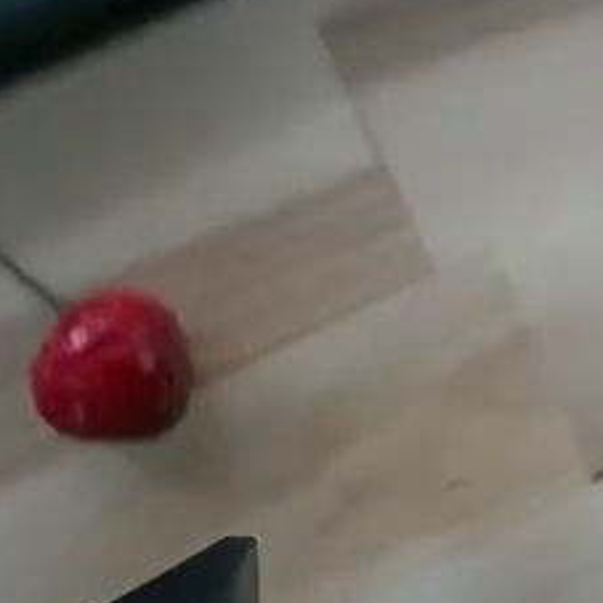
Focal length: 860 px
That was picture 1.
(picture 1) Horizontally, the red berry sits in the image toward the left.
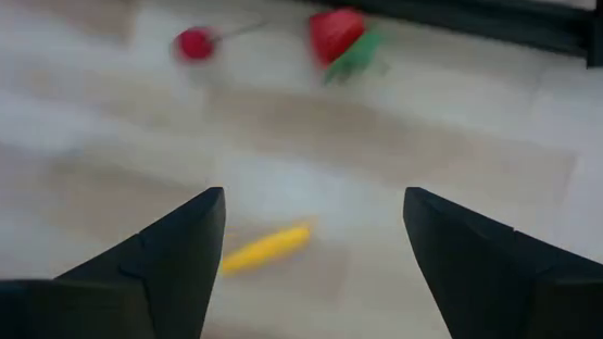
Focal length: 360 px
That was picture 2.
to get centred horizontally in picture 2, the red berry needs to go right.
